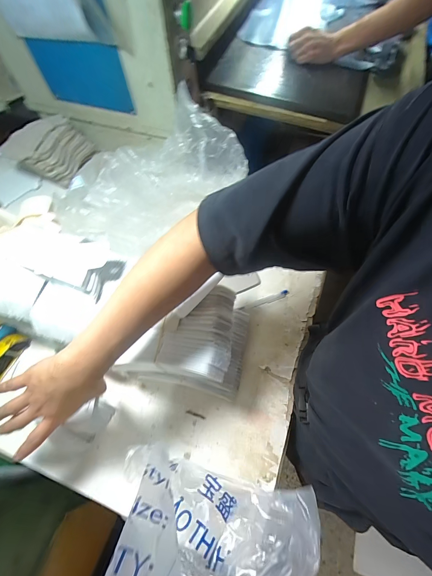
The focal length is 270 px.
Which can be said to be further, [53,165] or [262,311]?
[53,165]

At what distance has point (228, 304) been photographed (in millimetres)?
419

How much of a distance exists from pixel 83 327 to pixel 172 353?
150 mm

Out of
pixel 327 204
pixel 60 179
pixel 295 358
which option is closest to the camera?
pixel 327 204

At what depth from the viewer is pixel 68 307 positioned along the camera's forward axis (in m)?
0.416

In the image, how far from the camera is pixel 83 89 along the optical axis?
0.607 metres

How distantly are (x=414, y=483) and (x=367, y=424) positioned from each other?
5.6 cm

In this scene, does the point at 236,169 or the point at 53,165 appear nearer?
the point at 236,169

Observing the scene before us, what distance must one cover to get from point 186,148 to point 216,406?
0.487m

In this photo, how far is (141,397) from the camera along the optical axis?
49.8 centimetres

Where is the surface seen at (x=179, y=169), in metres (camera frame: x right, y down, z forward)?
(-0.076, -0.243, 0.546)

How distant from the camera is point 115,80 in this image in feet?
1.828

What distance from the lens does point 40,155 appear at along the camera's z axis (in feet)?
2.039

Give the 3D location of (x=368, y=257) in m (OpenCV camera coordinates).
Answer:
(0.144, -0.029, 0.251)

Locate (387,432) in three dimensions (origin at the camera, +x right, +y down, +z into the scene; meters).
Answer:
(0.157, 0.132, 0.243)

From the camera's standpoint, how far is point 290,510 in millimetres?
322

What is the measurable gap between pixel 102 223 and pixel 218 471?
522mm

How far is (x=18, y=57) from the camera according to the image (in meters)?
0.589

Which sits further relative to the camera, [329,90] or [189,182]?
[329,90]

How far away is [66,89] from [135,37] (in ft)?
0.858

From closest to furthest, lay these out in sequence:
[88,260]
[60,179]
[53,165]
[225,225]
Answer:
[225,225] → [88,260] → [53,165] → [60,179]

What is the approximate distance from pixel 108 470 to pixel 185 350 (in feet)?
0.881

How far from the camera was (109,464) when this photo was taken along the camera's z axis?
0.450 m
